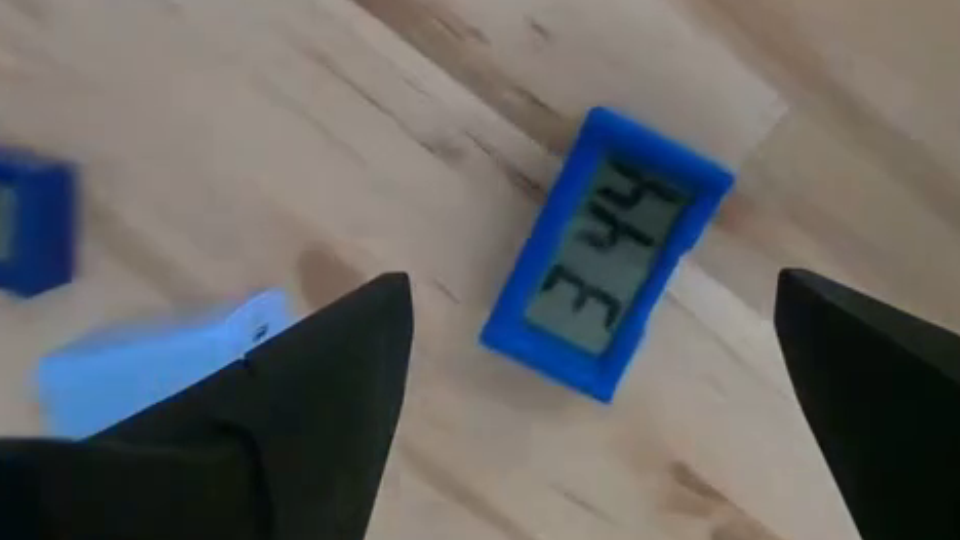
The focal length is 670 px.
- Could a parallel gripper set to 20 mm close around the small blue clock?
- nope
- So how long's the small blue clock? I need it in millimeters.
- Estimated 62 mm.
